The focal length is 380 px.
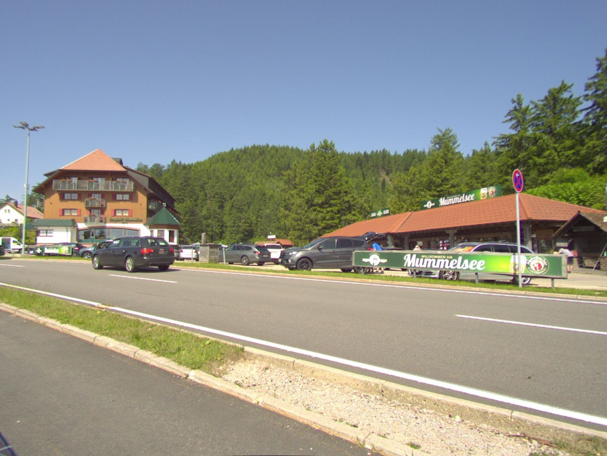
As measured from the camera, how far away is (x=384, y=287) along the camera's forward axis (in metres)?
10.8

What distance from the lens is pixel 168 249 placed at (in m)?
14.3

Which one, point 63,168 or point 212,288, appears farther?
point 63,168

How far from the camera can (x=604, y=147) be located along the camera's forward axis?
53.5 meters

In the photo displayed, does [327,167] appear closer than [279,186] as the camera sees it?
Yes

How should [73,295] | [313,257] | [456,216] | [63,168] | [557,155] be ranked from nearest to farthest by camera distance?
[73,295] → [313,257] → [456,216] → [557,155] → [63,168]

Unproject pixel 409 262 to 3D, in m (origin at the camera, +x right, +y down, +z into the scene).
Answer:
(3.34, 1.06, 12.33)

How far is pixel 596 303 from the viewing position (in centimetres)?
828

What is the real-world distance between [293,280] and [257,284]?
1.74 meters

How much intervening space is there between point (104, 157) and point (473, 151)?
236 feet

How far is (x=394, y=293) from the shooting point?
9.53 metres

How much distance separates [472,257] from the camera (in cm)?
1135

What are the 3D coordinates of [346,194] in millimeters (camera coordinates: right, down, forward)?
(7967, -6002, 71220)

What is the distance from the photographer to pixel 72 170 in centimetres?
6536

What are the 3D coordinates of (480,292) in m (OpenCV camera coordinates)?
(4.43, 1.56, 9.95)

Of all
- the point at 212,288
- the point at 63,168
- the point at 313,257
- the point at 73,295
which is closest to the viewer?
the point at 73,295

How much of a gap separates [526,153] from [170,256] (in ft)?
198

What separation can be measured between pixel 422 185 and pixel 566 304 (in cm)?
6752

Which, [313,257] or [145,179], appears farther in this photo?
[145,179]

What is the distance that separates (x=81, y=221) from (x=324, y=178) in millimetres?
45088

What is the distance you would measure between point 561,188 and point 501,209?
1220cm

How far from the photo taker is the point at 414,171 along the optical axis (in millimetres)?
72598

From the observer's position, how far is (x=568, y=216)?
27.6 metres
